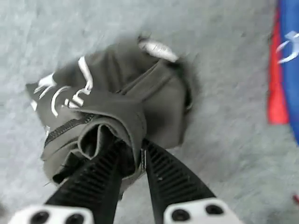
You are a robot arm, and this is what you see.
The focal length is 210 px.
distance from the spot at pixel (247,128) to the spot at pixel (94,58)?
[A] 19.4 cm
[B] 12.3 cm
Answer: [A] 19.4 cm
How far is the spot at pixel (94,58) from me, looking through this camera?
[A] 36.4 cm
[B] 21.1 cm
Answer: [B] 21.1 cm
Work out how far the spot at pixel (260,189) is from the camera's viewpoint.
[A] 135.5 cm
[B] 27.4 cm
[C] 79.6 cm
[D] 46.7 cm
Answer: [B] 27.4 cm
Now find how far the spot at pixel (62,30) is from the spot at pixel (260,189).
[A] 18.0 cm
[B] 30.6 cm
[C] 52.0 cm
[D] 10.6 cm
Answer: [B] 30.6 cm
Estimate the camera's range to the spot at pixel (235,132).
[A] 25.8 cm
[B] 79.5 cm
[C] 45.3 cm
Answer: [A] 25.8 cm
Checking: how far is the spot at pixel (203,9) from my camera right now?
[A] 38.8 cm
[B] 22.9 cm
Answer: [B] 22.9 cm
